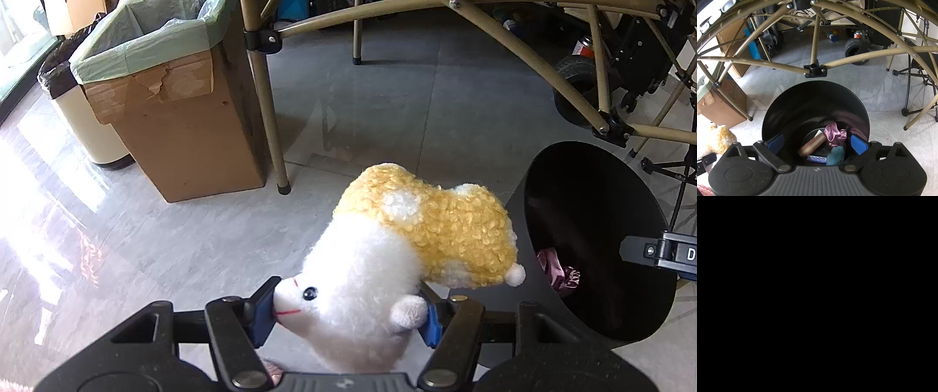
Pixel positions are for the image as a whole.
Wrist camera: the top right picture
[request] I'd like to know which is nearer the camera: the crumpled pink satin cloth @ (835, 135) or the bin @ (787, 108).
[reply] It looks like the bin is nearer.
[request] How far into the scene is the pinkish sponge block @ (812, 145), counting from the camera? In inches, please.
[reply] The depth is 14.8 inches.
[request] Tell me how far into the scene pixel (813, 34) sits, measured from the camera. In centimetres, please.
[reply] Pixel (813, 34) sits about 101.8 centimetres away.
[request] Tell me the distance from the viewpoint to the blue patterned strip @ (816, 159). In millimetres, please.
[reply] Depth: 370 millimetres.
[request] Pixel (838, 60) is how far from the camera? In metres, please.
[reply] Depth: 0.214 metres.
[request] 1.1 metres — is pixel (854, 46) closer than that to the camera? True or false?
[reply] true
